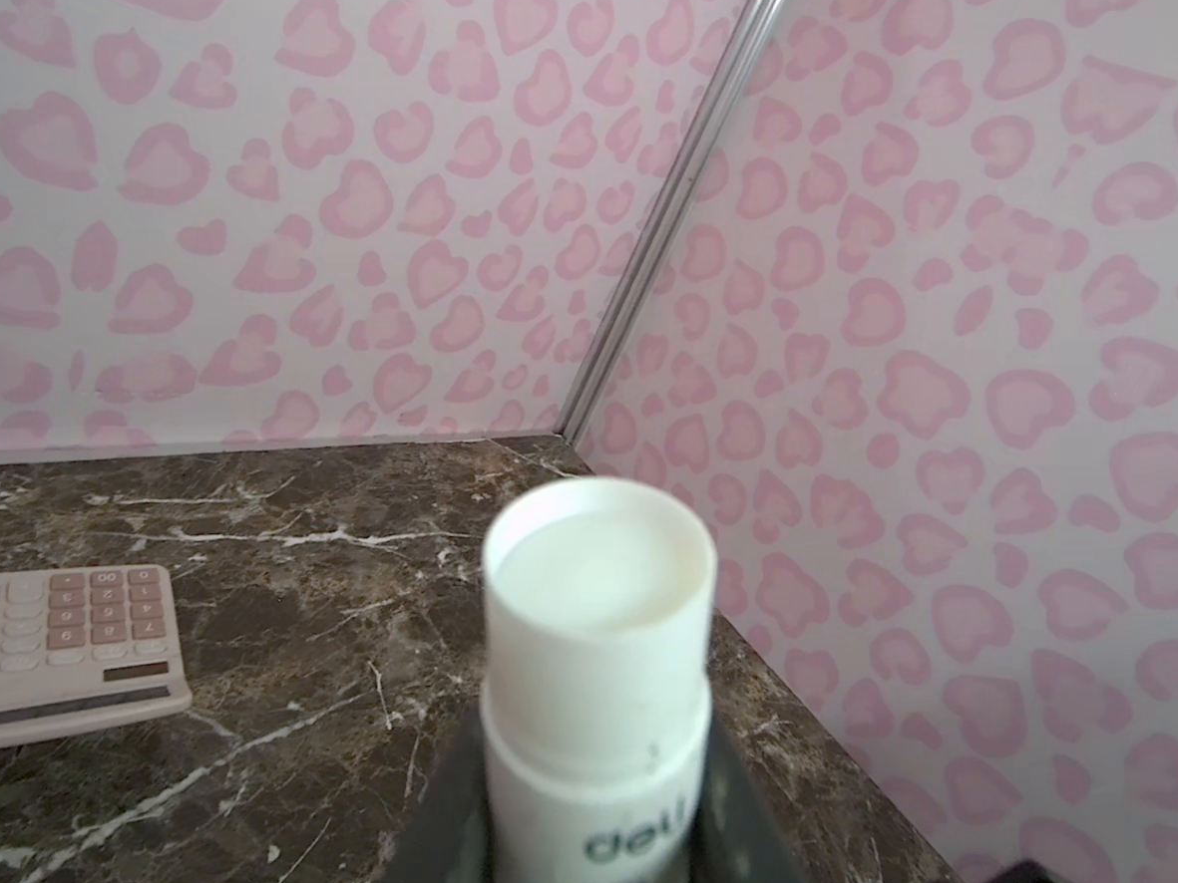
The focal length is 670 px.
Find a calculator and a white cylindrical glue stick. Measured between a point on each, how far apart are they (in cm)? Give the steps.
Calculator: at (58, 645), depth ~ 40.1 cm
White cylindrical glue stick: at (596, 553), depth ~ 6.7 cm
Difference in the image plane ~ 34.8 cm
Depth difference = 40.1 - 6.7 = 33.4 cm
Distance = sqrt(difference in the image plane**2 + depth difference**2) = sqrt(34.8**2 + 33.4**2) = 48.2 cm
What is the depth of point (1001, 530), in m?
0.64
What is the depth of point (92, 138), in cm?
48.9
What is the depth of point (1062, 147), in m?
0.62
